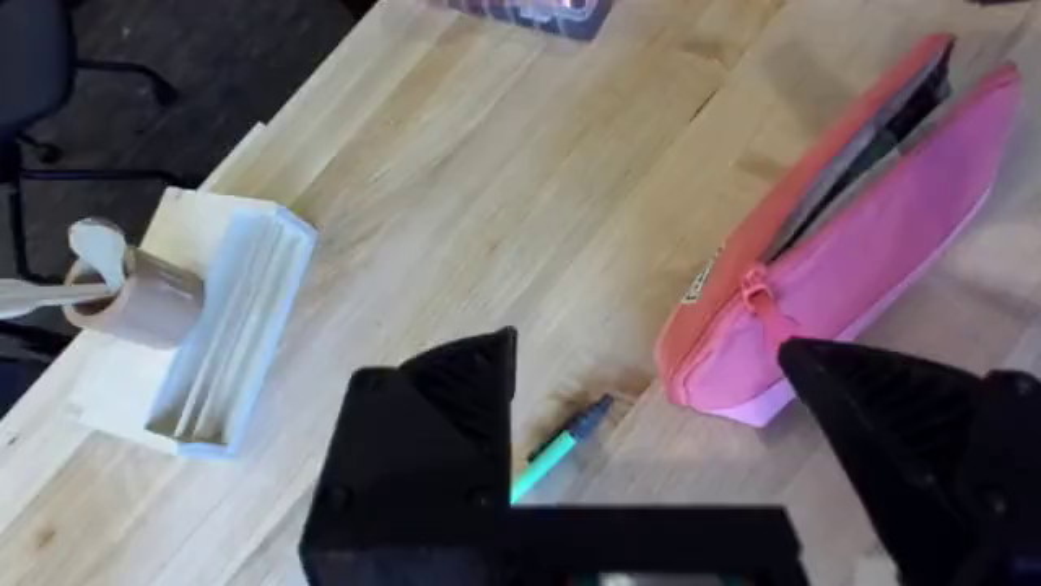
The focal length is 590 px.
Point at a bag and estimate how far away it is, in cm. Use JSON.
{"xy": [872, 202], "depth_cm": 26.6}
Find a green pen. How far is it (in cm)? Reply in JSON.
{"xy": [583, 424], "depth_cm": 35.7}
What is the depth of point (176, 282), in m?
0.397
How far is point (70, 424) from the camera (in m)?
0.484
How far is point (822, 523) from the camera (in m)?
0.314
